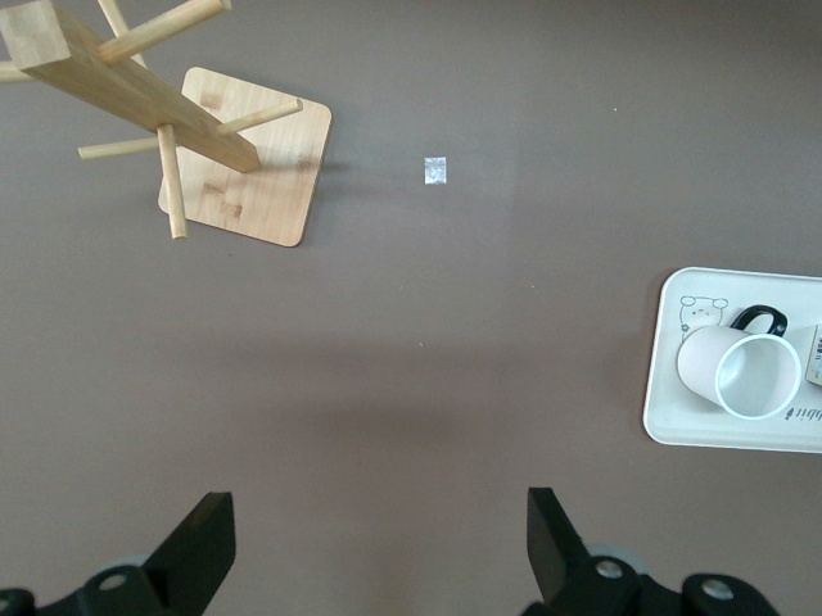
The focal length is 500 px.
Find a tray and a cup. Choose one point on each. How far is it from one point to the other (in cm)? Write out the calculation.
Tray: at (700, 295), depth: about 59.5 cm
Cup: at (743, 371), depth: about 61.2 cm
Difference across the image: about 11.3 cm
Depth difference = 61.2 - 59.5 = 1.7 cm
Distance = sqrt(difference across the image^2 + depth difference^2) = sqrt(11.3^2 + 1.7^2) = 11.4 cm
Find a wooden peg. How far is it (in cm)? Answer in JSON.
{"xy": [163, 131], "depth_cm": 33.0}
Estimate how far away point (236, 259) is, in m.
0.567
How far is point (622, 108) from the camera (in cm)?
56.2
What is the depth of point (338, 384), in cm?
59.1
